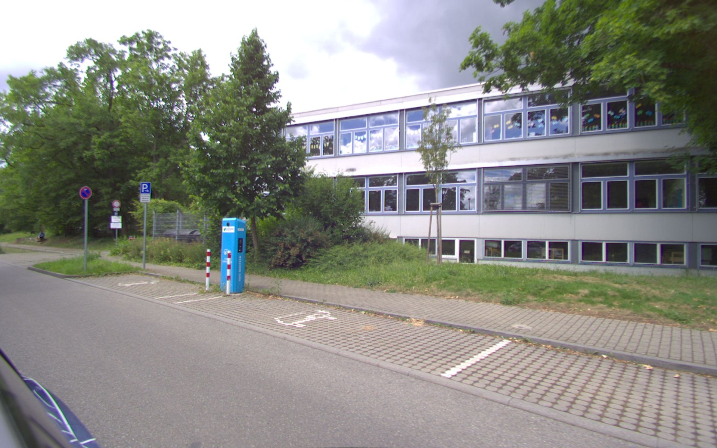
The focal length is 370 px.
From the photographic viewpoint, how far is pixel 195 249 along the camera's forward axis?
14948 mm

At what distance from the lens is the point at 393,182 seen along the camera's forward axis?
26493 mm

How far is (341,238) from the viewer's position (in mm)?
13936

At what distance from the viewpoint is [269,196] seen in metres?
12.3

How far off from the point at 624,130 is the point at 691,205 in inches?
173

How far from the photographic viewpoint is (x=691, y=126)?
1392 centimetres

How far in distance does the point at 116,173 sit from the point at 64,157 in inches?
214

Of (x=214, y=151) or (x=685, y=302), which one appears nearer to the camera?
(x=685, y=302)

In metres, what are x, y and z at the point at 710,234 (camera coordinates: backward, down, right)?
(-16.58, 0.50, 15.89)

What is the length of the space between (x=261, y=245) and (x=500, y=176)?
55.7 ft

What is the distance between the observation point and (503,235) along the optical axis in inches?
801

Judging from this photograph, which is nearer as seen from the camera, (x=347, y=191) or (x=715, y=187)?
(x=347, y=191)

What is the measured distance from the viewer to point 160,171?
30.7 metres

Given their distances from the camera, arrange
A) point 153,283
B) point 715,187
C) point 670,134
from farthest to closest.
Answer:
point 715,187, point 670,134, point 153,283

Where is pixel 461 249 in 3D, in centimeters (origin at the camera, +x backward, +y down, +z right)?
(-2870, 203, 837)

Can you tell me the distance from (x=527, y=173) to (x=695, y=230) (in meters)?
7.51

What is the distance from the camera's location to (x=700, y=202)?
55.1 ft

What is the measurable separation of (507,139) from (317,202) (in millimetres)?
11946

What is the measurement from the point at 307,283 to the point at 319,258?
1.95 metres

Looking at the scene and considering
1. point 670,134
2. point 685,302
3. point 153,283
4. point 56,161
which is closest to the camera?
point 685,302

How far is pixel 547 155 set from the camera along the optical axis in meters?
19.6

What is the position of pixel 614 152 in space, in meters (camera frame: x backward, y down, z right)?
(-18.27, -3.33, 12.81)

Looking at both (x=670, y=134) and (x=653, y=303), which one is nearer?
(x=653, y=303)
